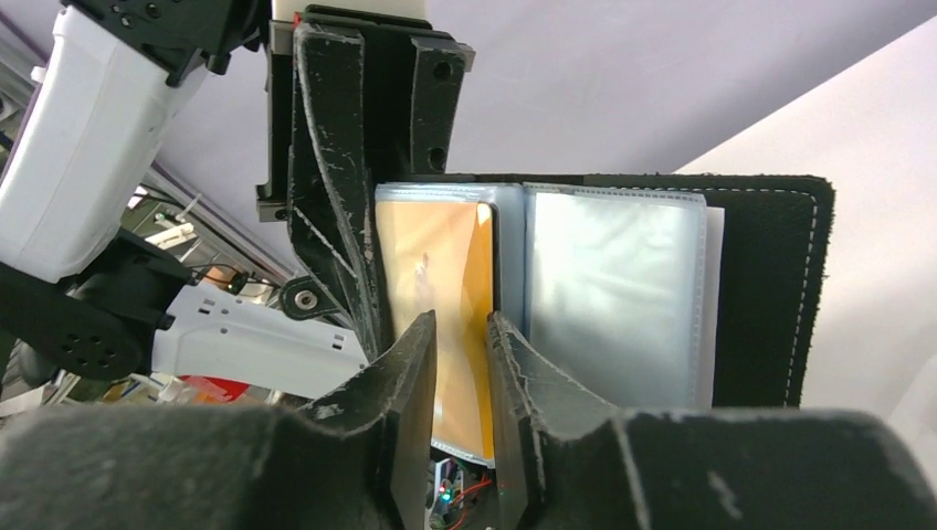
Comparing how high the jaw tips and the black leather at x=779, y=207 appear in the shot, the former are lower.
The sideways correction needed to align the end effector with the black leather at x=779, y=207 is 78 mm right.
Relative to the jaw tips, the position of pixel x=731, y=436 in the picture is lower.
